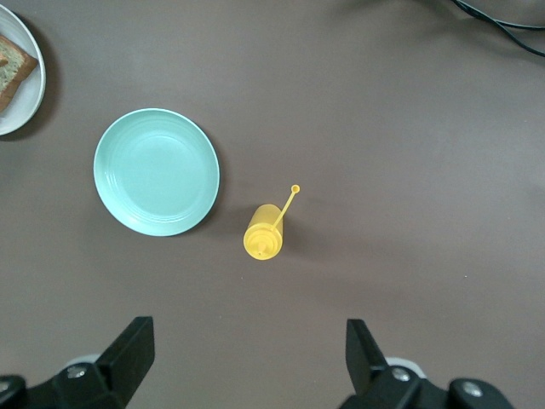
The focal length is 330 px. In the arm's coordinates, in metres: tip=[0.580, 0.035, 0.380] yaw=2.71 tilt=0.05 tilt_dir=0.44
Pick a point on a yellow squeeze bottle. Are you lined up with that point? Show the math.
Yellow squeeze bottle: pixel (266, 227)
Going straight down, the gripper lands at: (270, 221)
Offset right in the image ≈ -0.005 m
Offset up in the image ≈ -0.004 m
Image right, in the arm's axes = (cos(yaw), sin(yaw)) = (cos(2.71), sin(2.71)) = (-0.908, 0.418)
Image up, in the arm's axes = (-sin(yaw), cos(yaw)) = (-0.418, -0.908)
Move = offset right * image right + offset up * image up = -0.005 * (-0.908, 0.418) + (-0.004) * (-0.418, -0.908) = (0.006, 0.002) m
Target = tip + move = (0.580, 0.035) + (0.006, 0.002) = (0.586, 0.037) m
Distance to move = sqrt(0.006^2 + 0.002^2) = 0.006 m
Lined up (within 0.02 m)? 0.006 < 0.02, so yes
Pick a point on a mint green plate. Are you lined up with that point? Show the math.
Mint green plate: pixel (156, 161)
Going straight down, the gripper lands at: (270, 221)
Offset right in the image ≈ -0.186 m
Offset up in the image ≈ 0.077 m
Image right, in the arm's axes = (cos(yaw), sin(yaw)) = (cos(2.71), sin(2.71)) = (-0.908, 0.418)
Image up, in the arm's axes = (-sin(yaw), cos(yaw)) = (-0.418, -0.908)
Move = offset right * image right + offset up * image up = -0.186 * (-0.908, 0.418) + 0.077 * (-0.418, -0.908) = (0.137, -0.148) m
Target = tip + move = (0.580, 0.035) + (0.137, -0.148) = (0.717, -0.113) m
Distance to move = sqrt(0.137^2 + (-0.148)^2) = 0.202 m
Lined up (within 0.02 m)? 0.202 >= 0.02, so no
